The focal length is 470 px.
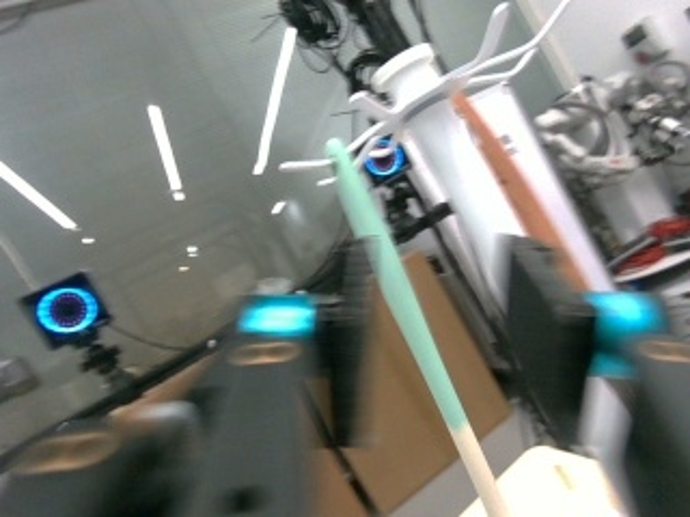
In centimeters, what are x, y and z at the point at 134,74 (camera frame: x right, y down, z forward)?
(-120.3, -106.4, 281.4)

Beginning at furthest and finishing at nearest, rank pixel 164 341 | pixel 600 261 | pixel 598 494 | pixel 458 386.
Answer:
pixel 164 341
pixel 600 261
pixel 458 386
pixel 598 494

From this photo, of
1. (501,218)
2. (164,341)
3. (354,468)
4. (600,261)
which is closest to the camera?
(501,218)

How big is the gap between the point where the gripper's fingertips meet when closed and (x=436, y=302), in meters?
2.099

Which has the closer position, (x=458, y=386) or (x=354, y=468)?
(x=354, y=468)

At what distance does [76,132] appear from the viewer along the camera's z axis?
2.699m

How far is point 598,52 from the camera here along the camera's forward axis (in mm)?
3153

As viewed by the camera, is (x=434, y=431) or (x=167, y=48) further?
(x=167, y=48)

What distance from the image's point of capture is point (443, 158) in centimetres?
16.7

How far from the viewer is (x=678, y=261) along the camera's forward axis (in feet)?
7.536

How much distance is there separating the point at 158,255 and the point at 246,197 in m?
0.599

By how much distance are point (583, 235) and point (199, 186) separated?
2198 mm

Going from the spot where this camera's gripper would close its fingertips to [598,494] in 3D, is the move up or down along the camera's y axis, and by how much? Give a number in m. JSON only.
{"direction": "down", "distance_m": 0.267}

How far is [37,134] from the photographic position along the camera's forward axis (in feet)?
8.687

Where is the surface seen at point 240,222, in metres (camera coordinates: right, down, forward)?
(-0.617, -0.213, 2.883)

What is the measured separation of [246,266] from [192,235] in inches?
13.67

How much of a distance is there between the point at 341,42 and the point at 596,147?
1867 millimetres

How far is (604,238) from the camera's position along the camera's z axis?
2.772 metres

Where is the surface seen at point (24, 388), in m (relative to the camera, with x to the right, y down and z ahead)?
(-1.182, 0.485, 1.855)

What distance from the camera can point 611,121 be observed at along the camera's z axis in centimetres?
262.1

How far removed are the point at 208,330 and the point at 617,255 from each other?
243.3 centimetres

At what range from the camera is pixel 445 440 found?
2.043m

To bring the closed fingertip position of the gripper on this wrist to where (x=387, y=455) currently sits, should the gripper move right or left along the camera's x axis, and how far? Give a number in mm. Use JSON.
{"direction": "right", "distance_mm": 161}

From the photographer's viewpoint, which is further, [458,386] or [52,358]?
[52,358]

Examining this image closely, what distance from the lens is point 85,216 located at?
2663 millimetres

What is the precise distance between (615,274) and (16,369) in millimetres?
2839

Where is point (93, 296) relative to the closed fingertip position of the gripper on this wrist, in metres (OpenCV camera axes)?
(-0.565, 0.076, 0.968)
